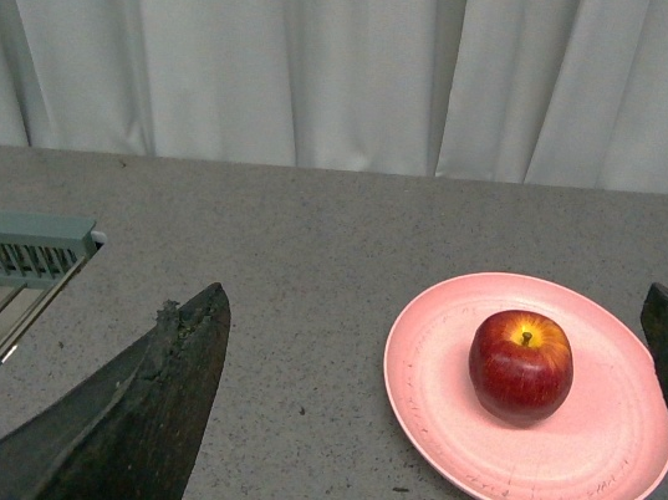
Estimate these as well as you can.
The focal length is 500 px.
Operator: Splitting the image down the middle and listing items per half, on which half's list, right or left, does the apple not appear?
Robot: left
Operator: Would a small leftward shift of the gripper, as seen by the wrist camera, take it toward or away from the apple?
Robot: away from
